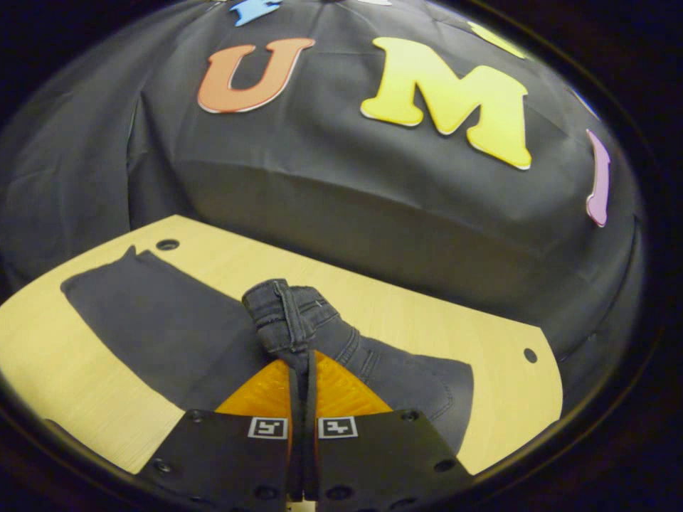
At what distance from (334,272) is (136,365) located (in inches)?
14.92

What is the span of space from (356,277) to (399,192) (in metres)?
0.204

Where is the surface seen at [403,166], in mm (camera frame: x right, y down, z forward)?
(120, -186, 380)

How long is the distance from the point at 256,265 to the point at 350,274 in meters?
0.185

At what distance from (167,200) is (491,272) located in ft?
2.991

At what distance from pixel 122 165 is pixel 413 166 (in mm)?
830

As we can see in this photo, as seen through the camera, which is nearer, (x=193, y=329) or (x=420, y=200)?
(x=193, y=329)

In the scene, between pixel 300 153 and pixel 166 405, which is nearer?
pixel 166 405

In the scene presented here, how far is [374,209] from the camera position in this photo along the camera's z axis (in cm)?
41.9

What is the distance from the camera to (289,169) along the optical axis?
16.13 inches

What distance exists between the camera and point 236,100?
0.376 metres

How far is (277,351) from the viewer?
0.125 metres

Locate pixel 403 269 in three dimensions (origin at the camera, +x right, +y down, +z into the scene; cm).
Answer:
(13.4, 3.3, 47.4)

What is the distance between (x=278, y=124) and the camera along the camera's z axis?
0.388 meters

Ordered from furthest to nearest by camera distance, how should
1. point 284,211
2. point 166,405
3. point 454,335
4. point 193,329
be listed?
point 284,211
point 454,335
point 193,329
point 166,405

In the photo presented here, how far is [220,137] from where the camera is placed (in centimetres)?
41.3

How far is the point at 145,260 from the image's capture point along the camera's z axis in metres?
0.294

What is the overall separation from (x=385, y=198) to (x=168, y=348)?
16.91 inches

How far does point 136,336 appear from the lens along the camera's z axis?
174 mm

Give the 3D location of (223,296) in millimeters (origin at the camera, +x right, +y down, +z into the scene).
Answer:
(-168, 68, 292)

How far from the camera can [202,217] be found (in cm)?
52.5

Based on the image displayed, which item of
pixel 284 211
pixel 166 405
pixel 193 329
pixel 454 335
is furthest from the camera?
pixel 284 211

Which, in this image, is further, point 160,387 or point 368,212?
point 368,212
